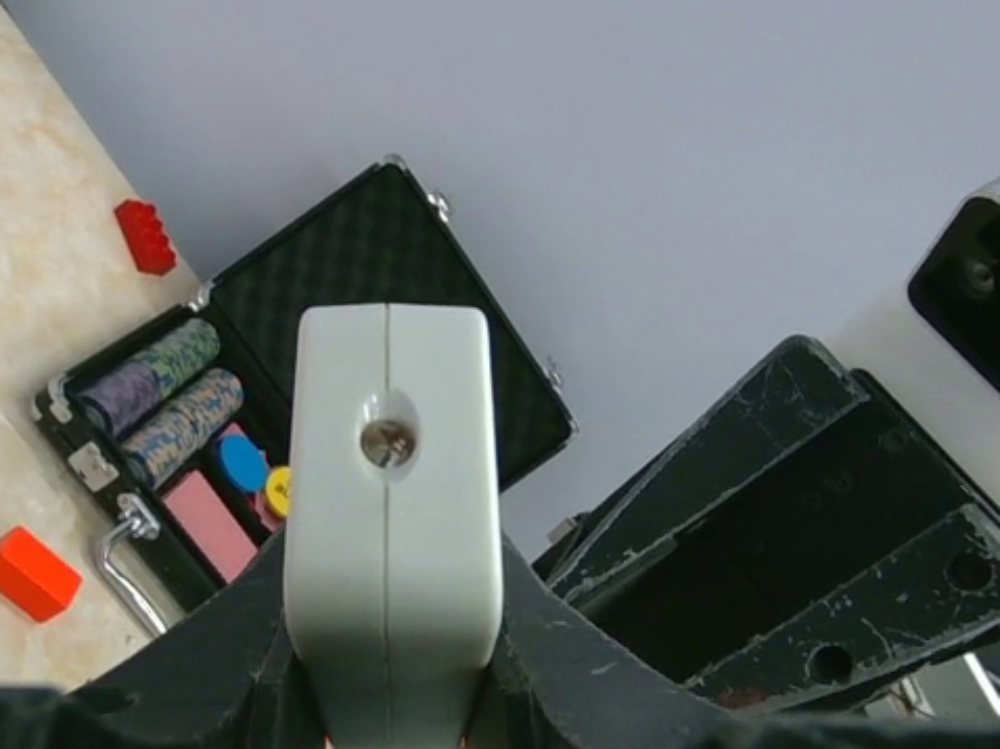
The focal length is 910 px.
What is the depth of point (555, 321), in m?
0.86
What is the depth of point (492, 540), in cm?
8.3
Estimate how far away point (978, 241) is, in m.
0.19
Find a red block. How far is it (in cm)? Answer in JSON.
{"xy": [141, 227], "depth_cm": 78.7}
